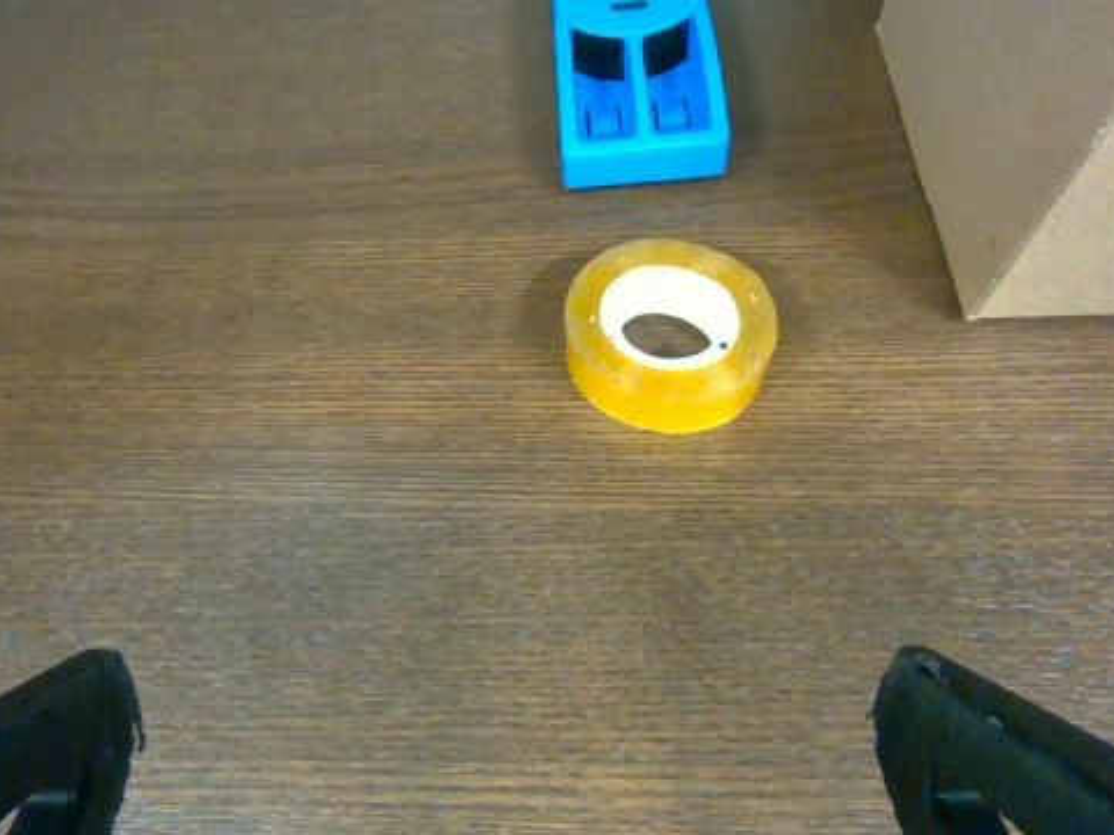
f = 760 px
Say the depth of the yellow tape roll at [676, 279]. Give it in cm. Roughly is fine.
Around 21 centimetres.

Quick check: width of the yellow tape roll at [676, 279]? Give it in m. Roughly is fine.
Around 0.06 metres.

